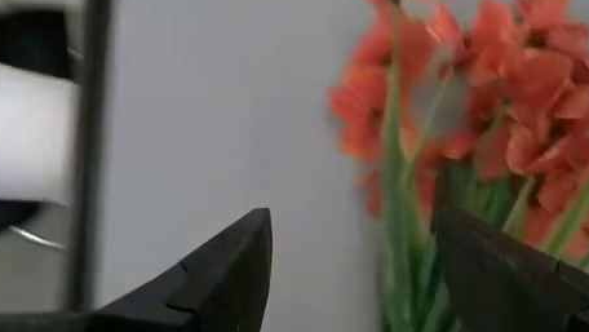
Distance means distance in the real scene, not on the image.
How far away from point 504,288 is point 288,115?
0.125 m

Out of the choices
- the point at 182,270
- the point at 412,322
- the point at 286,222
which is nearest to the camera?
the point at 182,270

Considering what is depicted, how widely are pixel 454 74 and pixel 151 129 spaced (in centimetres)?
13.5

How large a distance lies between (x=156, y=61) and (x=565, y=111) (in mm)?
175

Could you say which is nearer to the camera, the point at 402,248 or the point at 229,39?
the point at 402,248

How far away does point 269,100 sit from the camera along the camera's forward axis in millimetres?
187

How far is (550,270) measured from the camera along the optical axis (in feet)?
0.226

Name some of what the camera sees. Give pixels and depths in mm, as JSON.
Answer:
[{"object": "coral blossoms", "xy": [486, 102], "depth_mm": 153}]

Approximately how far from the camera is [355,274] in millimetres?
165

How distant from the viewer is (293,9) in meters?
0.193

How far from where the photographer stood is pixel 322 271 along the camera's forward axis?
0.551 ft

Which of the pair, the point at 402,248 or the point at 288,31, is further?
the point at 288,31

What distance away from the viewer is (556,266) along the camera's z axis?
0.230 feet

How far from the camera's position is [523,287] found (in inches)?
2.64

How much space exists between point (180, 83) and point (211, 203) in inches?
2.33

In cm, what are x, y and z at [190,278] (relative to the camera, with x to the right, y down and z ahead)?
(-1.7, 1.8, 6.8)

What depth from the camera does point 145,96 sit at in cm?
20.0

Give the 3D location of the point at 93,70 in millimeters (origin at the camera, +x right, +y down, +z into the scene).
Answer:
(-98, -47, 207)
